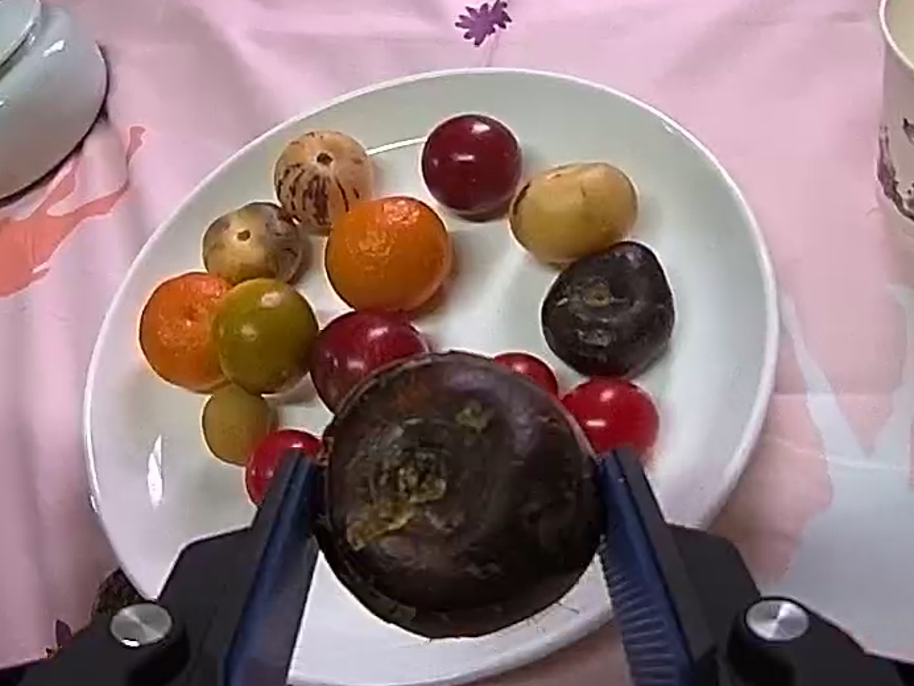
Operator: Would a ruler show the dark fruit near <462, 500> as wider than 2 inches? Yes or no?
Robot: no
Operator: What is the depth value of the dark fruit near <462, 500>? Answer in inches. Round it.
Robot: 4
